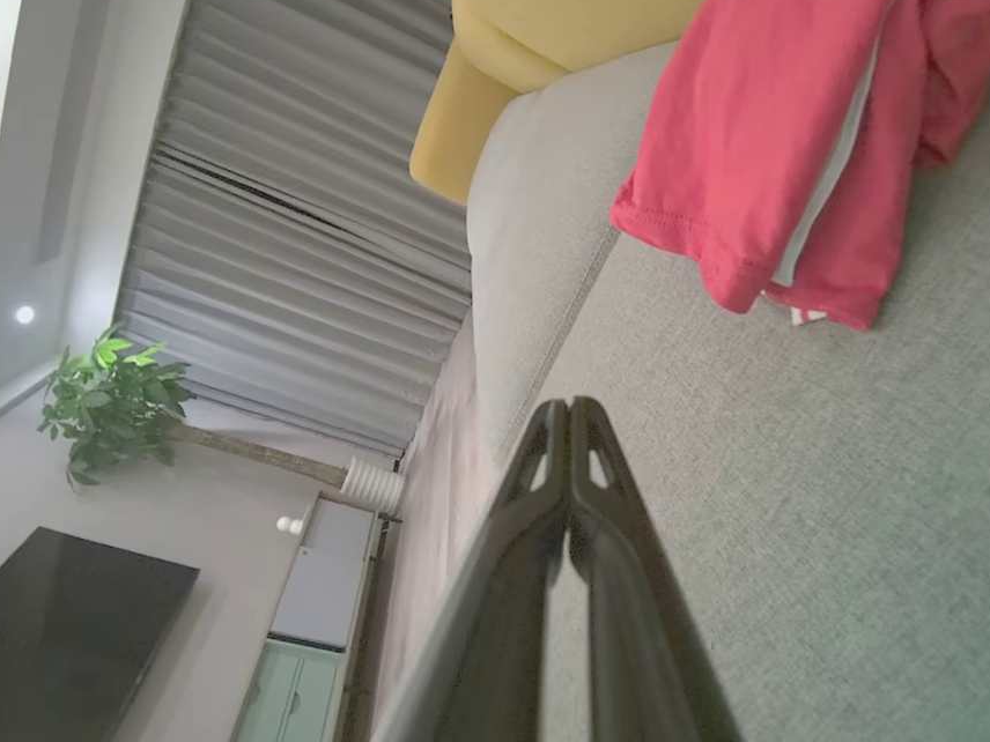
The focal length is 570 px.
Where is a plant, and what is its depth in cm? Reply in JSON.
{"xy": [112, 408], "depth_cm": 288.4}
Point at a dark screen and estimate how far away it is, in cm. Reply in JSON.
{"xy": [21, 637], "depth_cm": 203.7}
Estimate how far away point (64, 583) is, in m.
2.287
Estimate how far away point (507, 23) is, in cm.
128.5
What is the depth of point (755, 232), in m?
0.178
